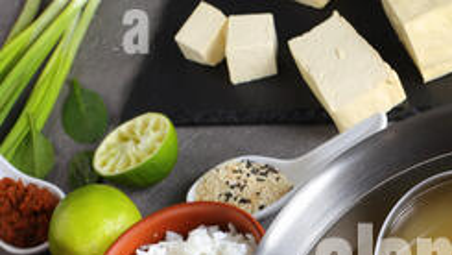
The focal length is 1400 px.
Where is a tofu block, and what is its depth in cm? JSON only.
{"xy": [345, 72], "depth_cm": 85.3}
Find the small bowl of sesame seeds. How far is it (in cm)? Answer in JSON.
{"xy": [275, 174], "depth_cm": 82.7}
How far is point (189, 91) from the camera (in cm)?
90.7
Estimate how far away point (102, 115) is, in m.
0.908
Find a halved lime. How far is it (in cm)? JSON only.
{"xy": [139, 152], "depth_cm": 84.7}
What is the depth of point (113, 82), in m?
0.933
